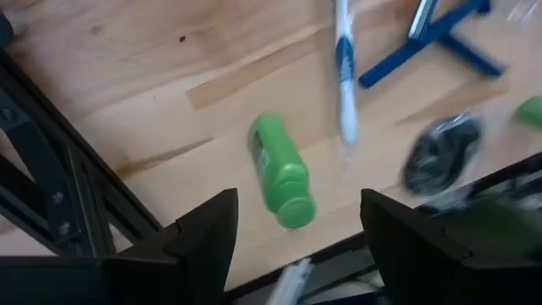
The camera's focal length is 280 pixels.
### how far ahead along the gripper direction is the small green bottle at [283, 172]
Answer in a sentence.
Depth-wise, along the approach, the small green bottle at [283, 172] lies in front of the fingers by 5.0 cm.

### The toothbrush, relative to the gripper: left side or right side? Answer in a sentence.
Relative to the gripper, the toothbrush is on the right.

### How much farther forward along the approach axis is the toothbrush than the fingertips? Answer in a sentence.
In the gripper's forward direction, the gap from the tips to the toothbrush measures 11.8 cm.

### What's the left-right separation from the fingertips to the small green bottle at [283, 172]? Answer in a sentence.
For the fingers to line up with the small green bottle at [283, 172], the hand should shift 0.4 cm to the left.

